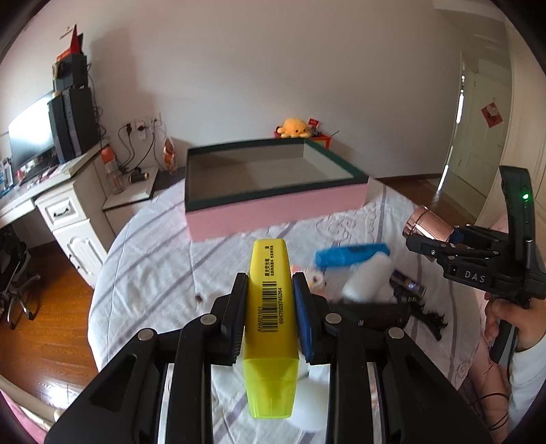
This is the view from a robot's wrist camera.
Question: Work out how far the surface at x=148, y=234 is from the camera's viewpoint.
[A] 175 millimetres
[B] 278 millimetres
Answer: [B] 278 millimetres

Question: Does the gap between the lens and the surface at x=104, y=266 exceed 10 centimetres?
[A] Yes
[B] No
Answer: [A] Yes

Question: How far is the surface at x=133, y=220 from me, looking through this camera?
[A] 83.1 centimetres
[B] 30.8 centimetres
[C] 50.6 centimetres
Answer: [B] 30.8 centimetres

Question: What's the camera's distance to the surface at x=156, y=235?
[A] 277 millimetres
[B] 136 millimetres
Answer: [A] 277 millimetres

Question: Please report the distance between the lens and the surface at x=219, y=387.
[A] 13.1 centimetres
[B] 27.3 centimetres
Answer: [A] 13.1 centimetres

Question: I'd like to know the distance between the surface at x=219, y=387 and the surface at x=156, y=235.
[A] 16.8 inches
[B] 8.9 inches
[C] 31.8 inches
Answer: [B] 8.9 inches

